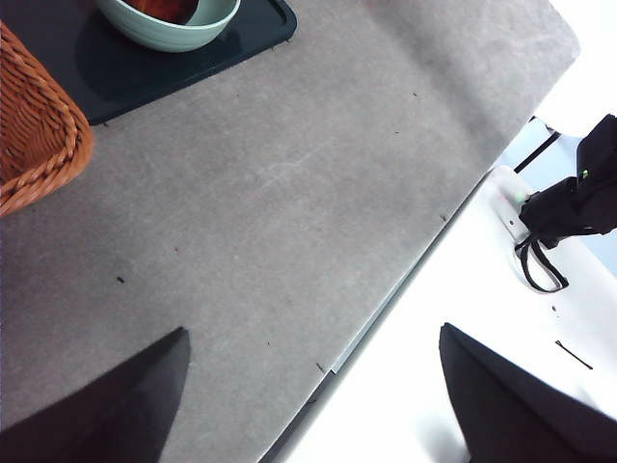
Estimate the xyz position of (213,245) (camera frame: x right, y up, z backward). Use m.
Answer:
(-0.079, -0.010, -0.337)

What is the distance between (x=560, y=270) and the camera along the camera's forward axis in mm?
524

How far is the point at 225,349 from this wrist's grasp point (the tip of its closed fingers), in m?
0.207

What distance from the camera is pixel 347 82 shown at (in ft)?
1.573

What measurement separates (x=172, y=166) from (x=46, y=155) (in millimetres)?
96

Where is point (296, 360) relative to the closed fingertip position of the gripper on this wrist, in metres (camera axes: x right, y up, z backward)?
(-0.016, -0.068, -0.210)

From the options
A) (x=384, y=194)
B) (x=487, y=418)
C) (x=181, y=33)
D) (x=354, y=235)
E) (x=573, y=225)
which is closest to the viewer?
(x=487, y=418)

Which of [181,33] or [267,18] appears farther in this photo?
[267,18]

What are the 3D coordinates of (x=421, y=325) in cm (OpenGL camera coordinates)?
(9.7, -8.6, -40.2)

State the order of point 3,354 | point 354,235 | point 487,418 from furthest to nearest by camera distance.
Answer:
point 354,235 → point 3,354 → point 487,418

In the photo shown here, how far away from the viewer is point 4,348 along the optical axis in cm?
25.4

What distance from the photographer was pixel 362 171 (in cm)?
43.9

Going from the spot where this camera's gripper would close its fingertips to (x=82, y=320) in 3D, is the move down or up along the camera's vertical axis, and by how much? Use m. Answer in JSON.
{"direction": "down", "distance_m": 0.026}

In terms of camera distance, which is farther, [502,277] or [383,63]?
[383,63]

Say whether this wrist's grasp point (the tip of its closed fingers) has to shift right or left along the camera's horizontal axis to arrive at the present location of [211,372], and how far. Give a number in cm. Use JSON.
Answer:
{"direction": "left", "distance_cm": 7.3}

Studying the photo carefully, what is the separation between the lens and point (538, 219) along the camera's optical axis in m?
0.507

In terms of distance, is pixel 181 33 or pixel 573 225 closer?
pixel 181 33

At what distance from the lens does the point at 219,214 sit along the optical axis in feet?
1.144

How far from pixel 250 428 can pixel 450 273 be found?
24.9cm

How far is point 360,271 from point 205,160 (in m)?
0.164

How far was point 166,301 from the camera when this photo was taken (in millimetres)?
306

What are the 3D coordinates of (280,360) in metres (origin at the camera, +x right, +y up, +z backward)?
(-0.027, -0.096, -0.327)

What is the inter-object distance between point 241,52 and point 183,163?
138 millimetres

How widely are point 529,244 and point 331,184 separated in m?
0.261

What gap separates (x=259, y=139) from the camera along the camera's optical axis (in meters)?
0.395

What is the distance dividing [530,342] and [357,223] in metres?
0.227

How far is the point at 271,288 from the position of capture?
34.6 cm
